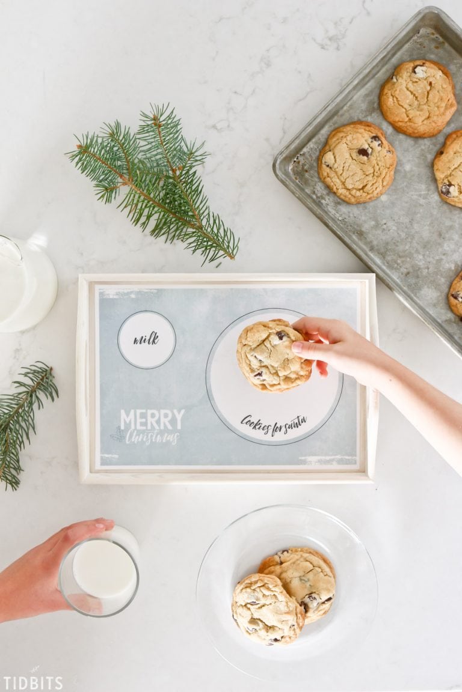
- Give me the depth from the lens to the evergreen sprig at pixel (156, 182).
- 78.8 cm.
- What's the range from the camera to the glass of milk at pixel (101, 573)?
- 78.6 cm.
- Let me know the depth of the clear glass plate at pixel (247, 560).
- 80.9 cm.
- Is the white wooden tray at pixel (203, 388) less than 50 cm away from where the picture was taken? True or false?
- False.
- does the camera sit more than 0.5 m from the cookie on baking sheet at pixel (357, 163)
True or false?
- True.
